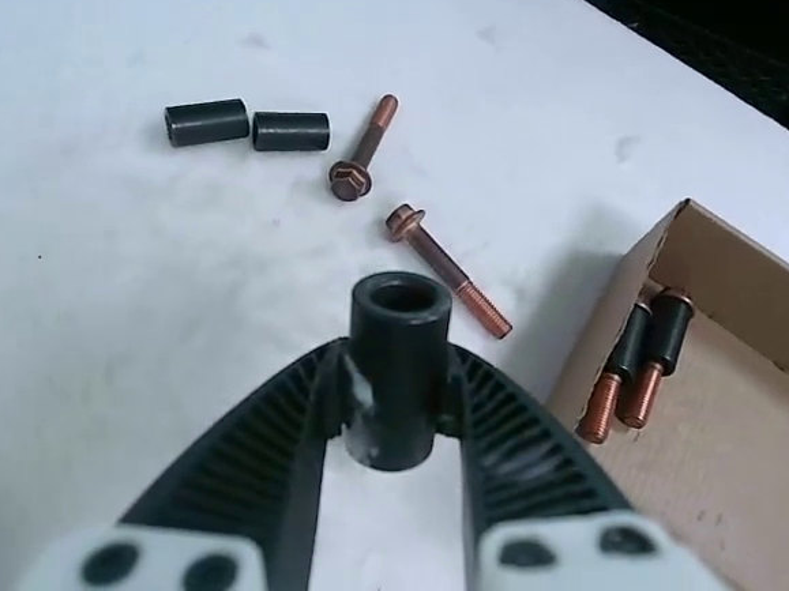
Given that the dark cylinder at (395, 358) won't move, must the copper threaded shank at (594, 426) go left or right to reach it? Left
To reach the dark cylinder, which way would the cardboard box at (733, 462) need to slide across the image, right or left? Left
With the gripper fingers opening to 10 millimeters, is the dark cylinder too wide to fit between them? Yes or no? Yes
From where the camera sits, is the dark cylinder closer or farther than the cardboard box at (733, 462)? Closer
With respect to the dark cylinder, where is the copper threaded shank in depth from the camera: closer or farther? Farther
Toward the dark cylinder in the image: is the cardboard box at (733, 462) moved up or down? Up
